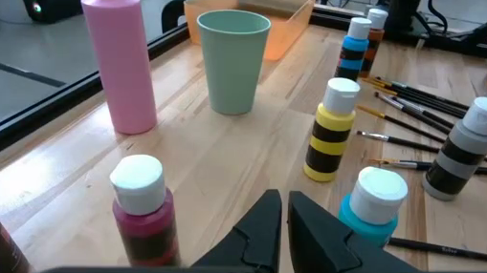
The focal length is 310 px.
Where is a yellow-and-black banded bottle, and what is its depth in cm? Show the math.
Pixel: (332, 128)
Endpoints: (319, 180), (344, 78)
Span in pixels = sqrt((344 - 319)^2 + (180 - 78)^2) = 105 px
Actual span ≈ 10.1 cm
Depth = focal length * actual span / span in pixels = 310 * 10.1 / 105 = 29.8 cm
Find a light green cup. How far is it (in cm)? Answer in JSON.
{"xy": [238, 44], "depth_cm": 32.7}
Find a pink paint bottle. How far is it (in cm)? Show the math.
Pixel: (111, 6)
Endpoints: (98, 62), (146, 49)
Span in pixels = sqrt((146 - 98)^2 + (62 - 49)^2) = 50 px
Actual span ≈ 4.6 cm
Depth = focal length * actual span / span in pixels = 310 * 4.6 / 50 = 28.5 cm
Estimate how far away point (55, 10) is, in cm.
300.5
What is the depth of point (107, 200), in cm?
26.8
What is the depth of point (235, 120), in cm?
37.9
